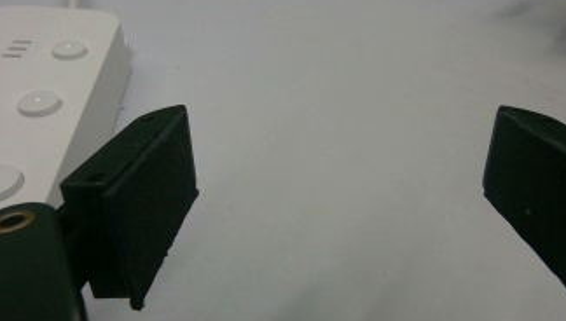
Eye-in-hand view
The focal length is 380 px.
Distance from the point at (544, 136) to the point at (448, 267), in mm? 89 mm
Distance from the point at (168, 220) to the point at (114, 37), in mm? 148 mm
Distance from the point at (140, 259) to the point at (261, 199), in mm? 97 mm
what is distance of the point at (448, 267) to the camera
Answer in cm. 15.2 cm
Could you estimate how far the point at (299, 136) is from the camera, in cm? 20.8 cm
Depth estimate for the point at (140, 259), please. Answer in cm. 7.9 cm
